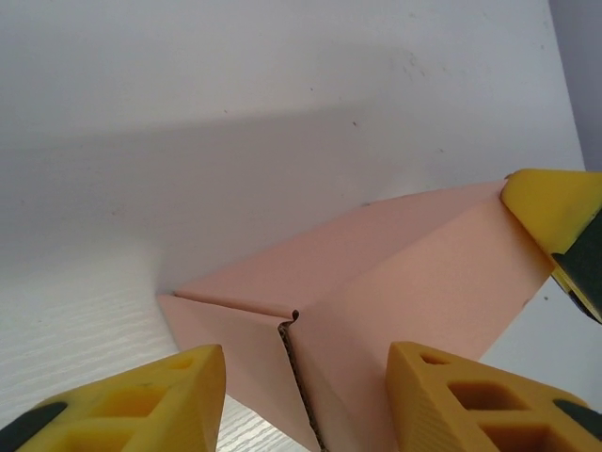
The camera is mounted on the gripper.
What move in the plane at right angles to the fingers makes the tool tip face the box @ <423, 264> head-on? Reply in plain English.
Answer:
Lining the jaws up with the box @ <423, 264> requires a translation of 0.039m right and 0.007m up.
